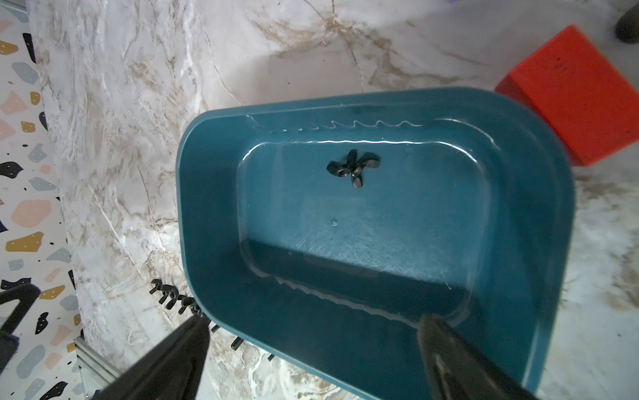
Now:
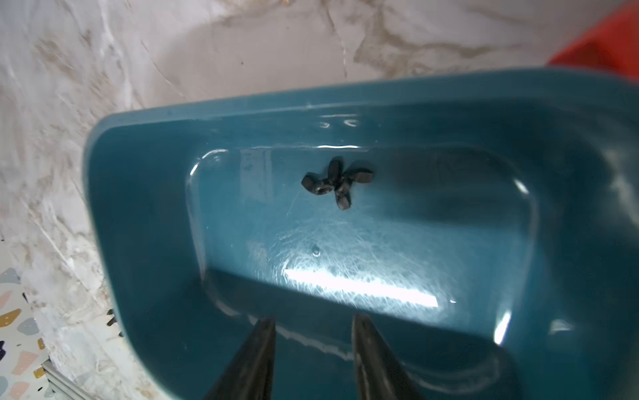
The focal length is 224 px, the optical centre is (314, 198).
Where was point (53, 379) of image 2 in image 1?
[82, 355]
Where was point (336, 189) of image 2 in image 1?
[352, 171]
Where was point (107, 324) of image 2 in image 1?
[149, 292]
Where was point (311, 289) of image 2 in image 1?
[328, 253]
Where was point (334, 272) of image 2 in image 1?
[348, 238]
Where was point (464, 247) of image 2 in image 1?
[443, 215]
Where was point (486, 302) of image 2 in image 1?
[460, 258]
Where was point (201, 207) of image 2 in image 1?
[246, 188]
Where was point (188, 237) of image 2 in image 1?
[234, 211]
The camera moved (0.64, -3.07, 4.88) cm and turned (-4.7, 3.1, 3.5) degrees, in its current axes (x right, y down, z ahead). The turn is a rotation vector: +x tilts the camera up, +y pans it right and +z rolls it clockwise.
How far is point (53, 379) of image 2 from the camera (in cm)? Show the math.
In image 1: (82, 355)
Lens distortion: small, but non-square pixels can throw off triangulation
Depth ≈ 50.8 cm
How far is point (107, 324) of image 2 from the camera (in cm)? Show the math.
In image 1: (149, 292)
Lens distortion: small, but non-square pixels can throw off triangulation
Depth ≈ 32.5 cm
